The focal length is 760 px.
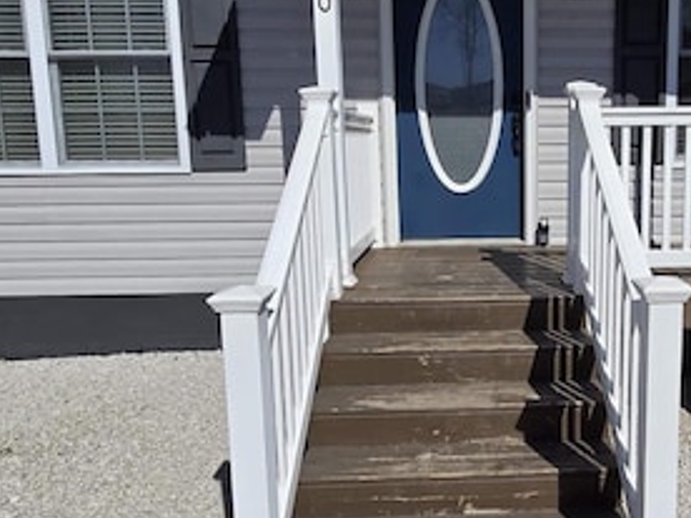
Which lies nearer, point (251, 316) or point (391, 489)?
point (251, 316)

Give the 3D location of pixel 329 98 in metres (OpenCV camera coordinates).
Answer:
(-0.05, -0.69, 3.29)

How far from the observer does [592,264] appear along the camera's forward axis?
3066 mm

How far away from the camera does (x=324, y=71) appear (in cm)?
348

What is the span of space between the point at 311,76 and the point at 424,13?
2.65 feet

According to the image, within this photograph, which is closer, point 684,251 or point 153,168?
point 684,251

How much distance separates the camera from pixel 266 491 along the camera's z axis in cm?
231

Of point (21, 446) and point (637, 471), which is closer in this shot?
point (637, 471)

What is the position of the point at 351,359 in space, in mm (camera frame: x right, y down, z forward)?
(44, 406, 3157)

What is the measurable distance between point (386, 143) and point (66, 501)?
255 centimetres

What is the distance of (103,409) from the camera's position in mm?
4600

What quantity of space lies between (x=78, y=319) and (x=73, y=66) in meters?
1.62

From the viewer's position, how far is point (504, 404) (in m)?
2.89

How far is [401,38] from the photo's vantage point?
4.66m

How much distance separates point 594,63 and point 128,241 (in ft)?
10.4

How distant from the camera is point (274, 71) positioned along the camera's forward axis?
486cm

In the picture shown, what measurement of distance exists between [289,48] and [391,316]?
2216mm

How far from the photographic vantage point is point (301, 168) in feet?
9.57

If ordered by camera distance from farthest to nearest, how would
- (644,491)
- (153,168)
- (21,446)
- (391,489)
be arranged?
(153,168)
(21,446)
(391,489)
(644,491)

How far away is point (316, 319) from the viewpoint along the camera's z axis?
3.11 metres

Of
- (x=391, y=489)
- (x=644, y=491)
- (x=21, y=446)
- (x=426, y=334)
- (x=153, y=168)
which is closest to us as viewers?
(x=644, y=491)

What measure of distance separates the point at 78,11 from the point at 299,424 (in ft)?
11.0

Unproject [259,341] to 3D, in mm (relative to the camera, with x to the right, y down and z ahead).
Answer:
(-221, 226, 2192)
